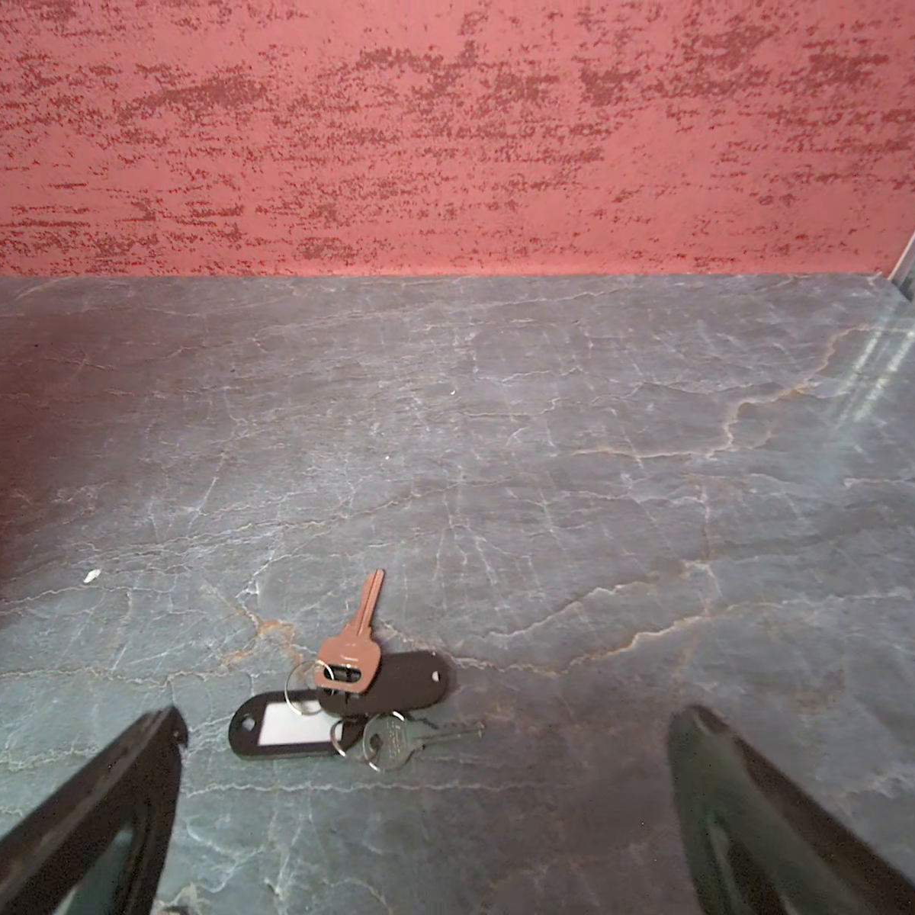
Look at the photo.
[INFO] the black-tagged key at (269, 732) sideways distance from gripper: left 5.4 centimeters
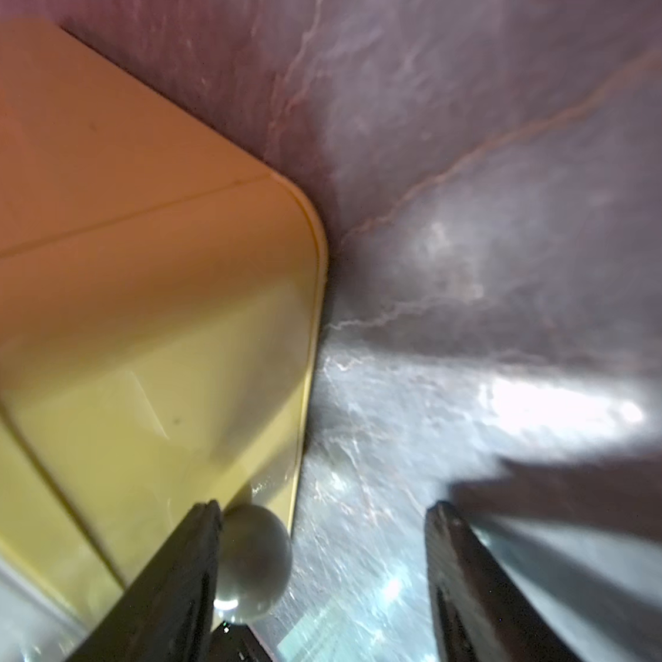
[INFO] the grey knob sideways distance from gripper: left 1.8 centimeters
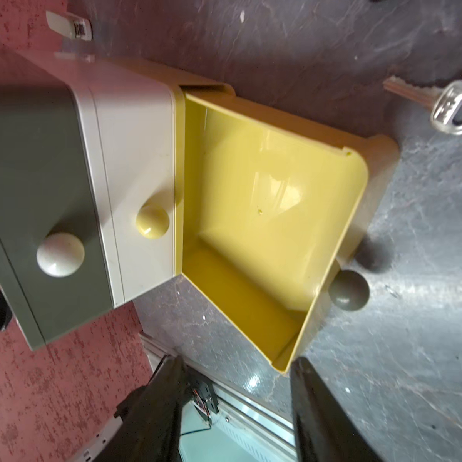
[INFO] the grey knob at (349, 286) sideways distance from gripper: right 8.3 centimeters
